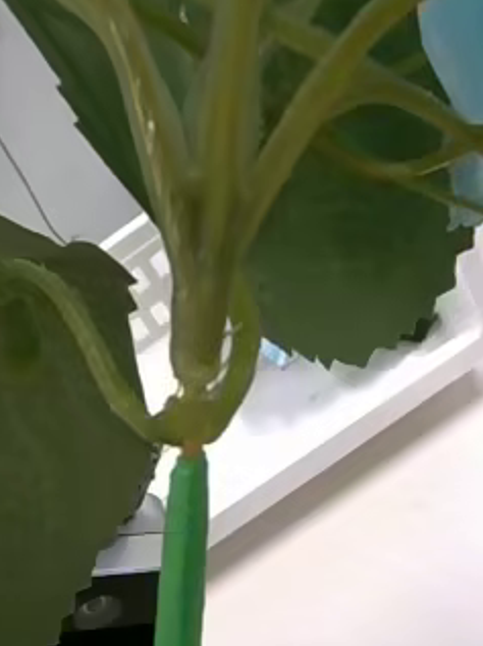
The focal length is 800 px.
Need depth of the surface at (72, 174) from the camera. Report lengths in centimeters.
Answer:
217.8
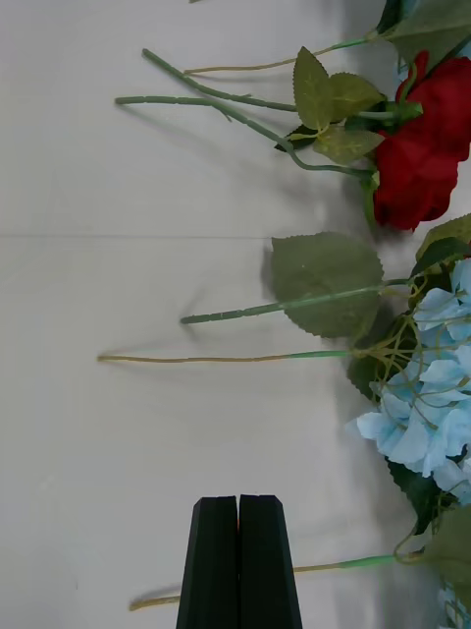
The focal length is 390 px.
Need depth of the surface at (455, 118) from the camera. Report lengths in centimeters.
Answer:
29.8
